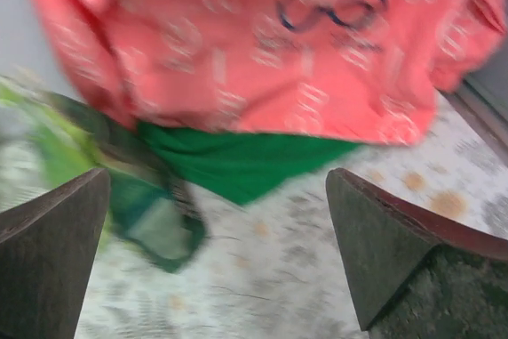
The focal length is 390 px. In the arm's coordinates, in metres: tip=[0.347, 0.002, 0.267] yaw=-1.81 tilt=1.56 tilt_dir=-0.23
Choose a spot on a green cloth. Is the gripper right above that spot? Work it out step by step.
Green cloth: pixel (238, 165)
Going straight down, the gripper lands at: (307, 327)
Offset right in the picture ≈ -0.052 m
Offset up in the picture ≈ 0.166 m
Picture right, in the arm's axes = (cos(yaw), sin(yaw)) = (cos(-1.81), sin(-1.81)) = (-0.237, -0.972)
Picture up, in the arm's axes = (-sin(yaw), cos(yaw)) = (0.972, -0.237)
Move = offset right × picture right + offset up × picture up = -0.052 × (-0.237, -0.972) + 0.166 × (0.972, -0.237) = (0.174, 0.011) m
Target = tip + move = (0.347, 0.002) + (0.174, 0.011) = (0.521, 0.013) m
Distance to move = √(0.174² + 0.011²) = 0.174 m
Lined up (within 0.02 m)? 0.174 ≥ 0.02, so no
